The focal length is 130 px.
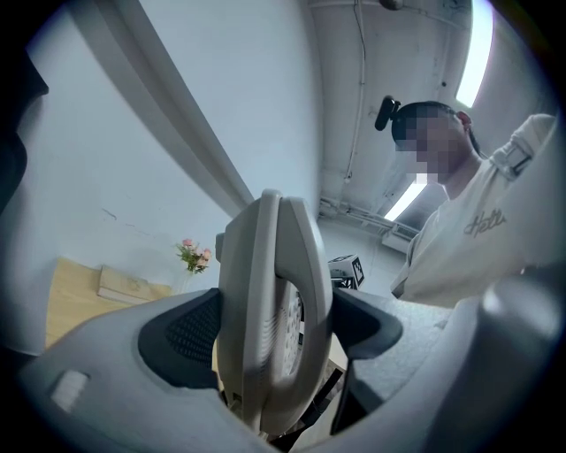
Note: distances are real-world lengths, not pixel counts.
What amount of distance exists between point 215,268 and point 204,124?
0.914 m

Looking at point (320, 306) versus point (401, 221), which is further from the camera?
point (401, 221)

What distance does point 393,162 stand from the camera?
160.2cm

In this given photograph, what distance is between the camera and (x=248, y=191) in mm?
793

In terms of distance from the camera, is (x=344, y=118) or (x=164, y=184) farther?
(x=344, y=118)

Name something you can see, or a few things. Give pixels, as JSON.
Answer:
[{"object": "telephone", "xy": [272, 310]}]

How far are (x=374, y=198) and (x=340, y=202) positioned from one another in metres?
0.724

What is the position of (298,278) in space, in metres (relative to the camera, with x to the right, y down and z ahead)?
(0.008, 0.028, 0.068)

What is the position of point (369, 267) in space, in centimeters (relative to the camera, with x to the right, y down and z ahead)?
(211.6, 102.6, 285.5)

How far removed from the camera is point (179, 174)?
0.524m

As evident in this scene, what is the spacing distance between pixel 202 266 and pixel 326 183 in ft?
8.413

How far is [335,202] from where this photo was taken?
2838mm

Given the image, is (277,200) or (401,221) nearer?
(277,200)

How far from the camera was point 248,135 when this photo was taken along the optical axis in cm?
61.1

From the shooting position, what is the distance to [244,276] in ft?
0.242

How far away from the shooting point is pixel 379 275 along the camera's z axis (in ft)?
8.961

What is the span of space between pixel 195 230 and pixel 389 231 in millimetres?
3557

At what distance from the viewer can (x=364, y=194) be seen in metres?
2.405
